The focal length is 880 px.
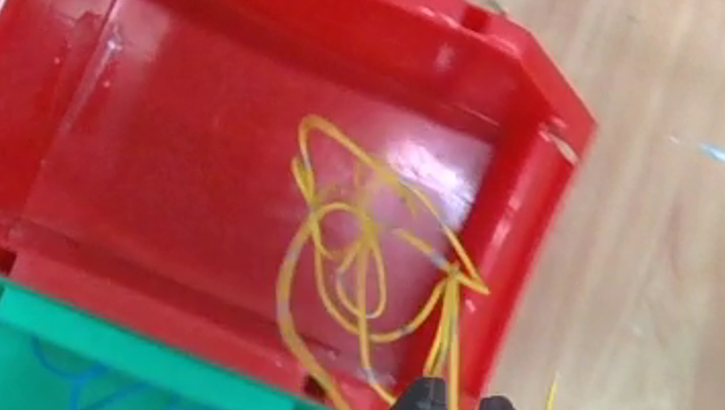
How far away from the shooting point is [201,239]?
321 millimetres

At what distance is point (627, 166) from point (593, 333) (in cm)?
6.6

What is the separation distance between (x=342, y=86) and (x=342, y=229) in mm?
51

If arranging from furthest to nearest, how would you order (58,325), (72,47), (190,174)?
(190,174) > (72,47) > (58,325)

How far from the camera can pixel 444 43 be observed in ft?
0.879

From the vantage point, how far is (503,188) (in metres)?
0.294

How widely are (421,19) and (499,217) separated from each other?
6.9 cm

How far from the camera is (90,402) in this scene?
1.030ft

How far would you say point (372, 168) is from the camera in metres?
0.326

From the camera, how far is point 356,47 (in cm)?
30.6

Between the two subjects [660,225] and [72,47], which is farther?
[660,225]

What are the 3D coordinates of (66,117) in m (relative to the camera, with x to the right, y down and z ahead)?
(-0.100, -0.029, 0.319)

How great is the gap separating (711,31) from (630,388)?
14.3 cm

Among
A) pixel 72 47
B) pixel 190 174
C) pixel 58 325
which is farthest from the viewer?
pixel 190 174

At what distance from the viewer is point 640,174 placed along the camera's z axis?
1.095 ft

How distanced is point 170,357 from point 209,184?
9.3cm

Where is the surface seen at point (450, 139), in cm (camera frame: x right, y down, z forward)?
(3.3, -2.4, 32.8)

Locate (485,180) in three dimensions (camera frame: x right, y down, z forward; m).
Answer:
(0.045, -0.009, 0.321)

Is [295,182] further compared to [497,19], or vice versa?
[295,182]

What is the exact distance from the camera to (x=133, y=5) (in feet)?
1.064

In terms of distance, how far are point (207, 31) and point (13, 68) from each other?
77 millimetres

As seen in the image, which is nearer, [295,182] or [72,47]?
[72,47]

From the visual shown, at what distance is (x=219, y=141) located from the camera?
0.324 metres
